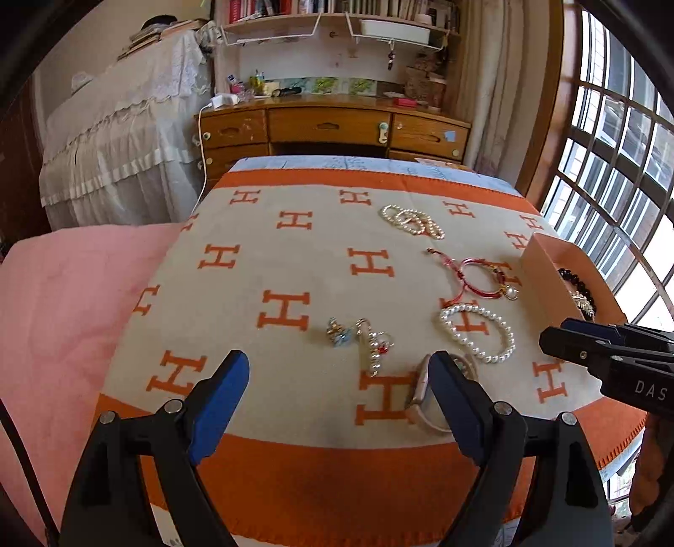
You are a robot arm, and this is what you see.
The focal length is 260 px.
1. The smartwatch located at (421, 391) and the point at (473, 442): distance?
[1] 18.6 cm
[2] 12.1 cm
2
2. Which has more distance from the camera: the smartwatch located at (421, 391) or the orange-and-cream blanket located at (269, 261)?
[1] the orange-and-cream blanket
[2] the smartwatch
1
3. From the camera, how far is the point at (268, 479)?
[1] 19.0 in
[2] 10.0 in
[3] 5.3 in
3
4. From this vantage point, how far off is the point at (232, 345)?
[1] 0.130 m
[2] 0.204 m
2
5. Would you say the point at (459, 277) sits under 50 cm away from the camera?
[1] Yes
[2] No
1
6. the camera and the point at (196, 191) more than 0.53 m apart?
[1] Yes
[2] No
1
